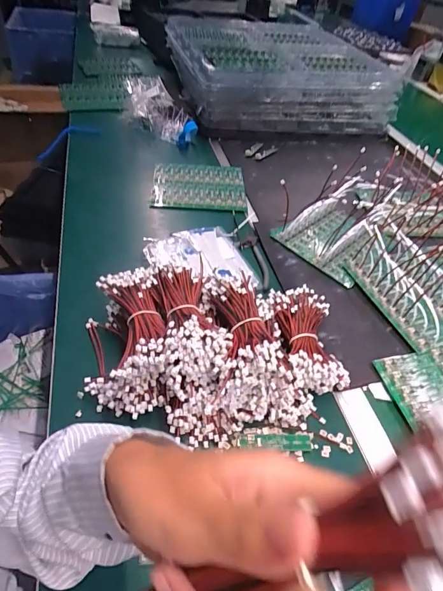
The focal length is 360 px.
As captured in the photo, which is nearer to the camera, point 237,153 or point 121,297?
point 121,297

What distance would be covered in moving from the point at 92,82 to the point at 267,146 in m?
0.575

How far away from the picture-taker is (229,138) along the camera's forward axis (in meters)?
0.907

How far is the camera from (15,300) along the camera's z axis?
753 millimetres

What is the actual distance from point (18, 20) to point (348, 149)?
1559 mm

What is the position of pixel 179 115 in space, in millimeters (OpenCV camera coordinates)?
(-105, -445, 898)

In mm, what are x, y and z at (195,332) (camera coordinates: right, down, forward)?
(-29, 40, 393)

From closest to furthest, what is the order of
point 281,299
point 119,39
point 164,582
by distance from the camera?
point 164,582 < point 281,299 < point 119,39

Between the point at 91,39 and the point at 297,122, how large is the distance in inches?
34.65

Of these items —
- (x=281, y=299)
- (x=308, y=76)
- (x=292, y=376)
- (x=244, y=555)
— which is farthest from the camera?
(x=308, y=76)

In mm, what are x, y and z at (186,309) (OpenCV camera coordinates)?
(-41, 16, 429)

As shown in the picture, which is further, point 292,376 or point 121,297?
point 121,297

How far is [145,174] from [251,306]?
497 millimetres

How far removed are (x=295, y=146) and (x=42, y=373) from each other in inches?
32.74

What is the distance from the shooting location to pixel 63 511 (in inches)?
8.50

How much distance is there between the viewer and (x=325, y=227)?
71.5cm

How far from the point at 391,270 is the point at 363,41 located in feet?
5.853

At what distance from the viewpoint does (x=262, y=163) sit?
884 millimetres

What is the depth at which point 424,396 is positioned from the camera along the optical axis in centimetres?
47.8

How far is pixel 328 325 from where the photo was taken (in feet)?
1.774

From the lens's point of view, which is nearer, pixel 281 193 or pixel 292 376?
pixel 292 376

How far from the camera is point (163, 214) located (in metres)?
0.696

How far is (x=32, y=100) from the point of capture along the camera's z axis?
143.0 cm
